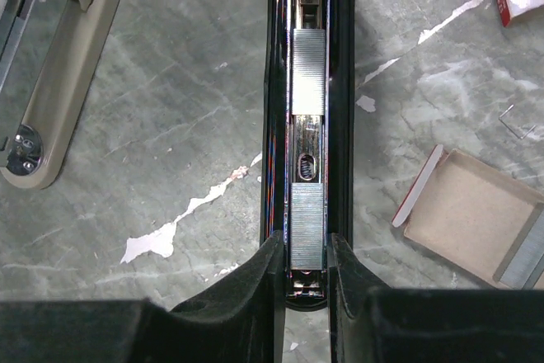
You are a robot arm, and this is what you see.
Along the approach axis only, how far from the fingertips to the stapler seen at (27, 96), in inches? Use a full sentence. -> The stapler seen at (27, 96) lies ahead of the gripper tips, along the gripper axis, by 2.7 inches.
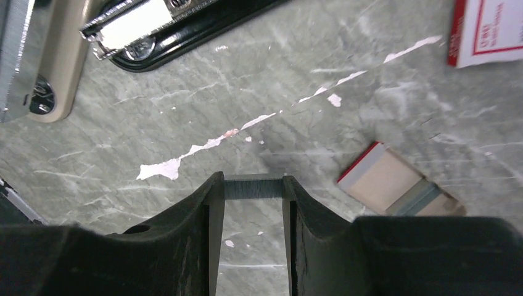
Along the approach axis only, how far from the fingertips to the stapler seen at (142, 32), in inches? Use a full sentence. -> The stapler seen at (142, 32) lies ahead of the gripper tips, along the gripper axis, by 1.6 inches.
